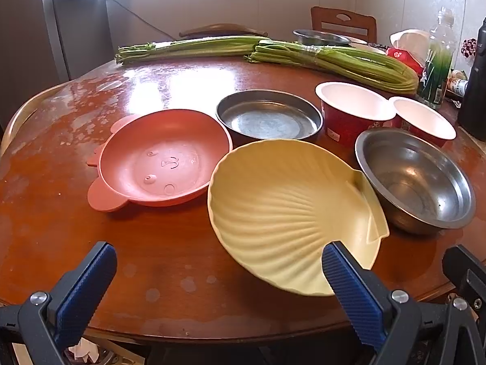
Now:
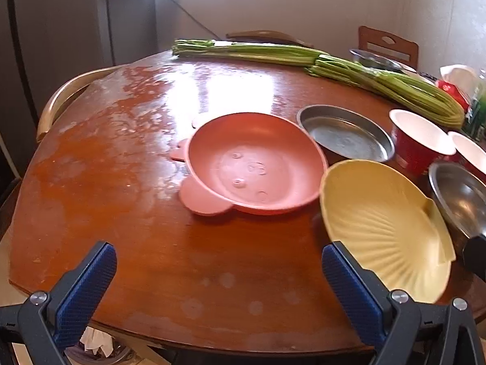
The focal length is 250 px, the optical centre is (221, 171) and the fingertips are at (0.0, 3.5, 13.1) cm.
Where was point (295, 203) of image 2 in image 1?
[192, 190]
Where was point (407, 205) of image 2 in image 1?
[333, 180]
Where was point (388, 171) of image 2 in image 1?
[306, 147]
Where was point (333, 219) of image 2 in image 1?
[231, 204]
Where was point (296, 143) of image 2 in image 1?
[208, 132]
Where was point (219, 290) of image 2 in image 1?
[122, 279]
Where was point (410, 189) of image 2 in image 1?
[334, 163]
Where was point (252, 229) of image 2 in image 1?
[157, 221]
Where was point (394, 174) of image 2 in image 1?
[315, 150]
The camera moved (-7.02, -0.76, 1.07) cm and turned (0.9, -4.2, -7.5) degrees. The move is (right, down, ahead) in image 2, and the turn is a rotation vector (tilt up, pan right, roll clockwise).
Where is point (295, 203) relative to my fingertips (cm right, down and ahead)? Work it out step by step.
In image 1: (192, 190)
Lens distortion: small
Without the rotation = (192, 190) rotated by (-0.9, 4.2, 7.5) degrees = (208, 191)
Shift in x = 208 - 295 = -87 px
Pixels from centre = 208 - 221 = -13 px
Depth = (focal length * move right - pixels from centre * move ahead) / shift = (250 * (-7.02) - (-13) * 1.07) / (-87) = (-1755 - (-13.91)) / (-87) = -1741.09 / (-87) = 20.0 cm
Right of the camera: about 6.2 cm
Down from the camera: about 2.6 cm
Offset = (right, down, depth) - fingertips = (6.2, 2.6, 20.0) - (0.0, 3.5, 13.1) = (6.2, -0.9, 6.9) cm
Between the fingers? no
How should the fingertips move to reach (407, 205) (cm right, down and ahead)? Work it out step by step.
In image 1: (333, 180)
Lens distortion: too large to triangulate
Estimated depth: about 19.9 cm
Right of the camera: about 18.7 cm
Down from the camera: about 3.4 cm
Offset = (right, down, depth) - fingertips = (18.7, 3.4, 19.9) - (0.0, 3.5, 13.1) = (18.7, -0.1, 6.8) cm
Between the fingers? no
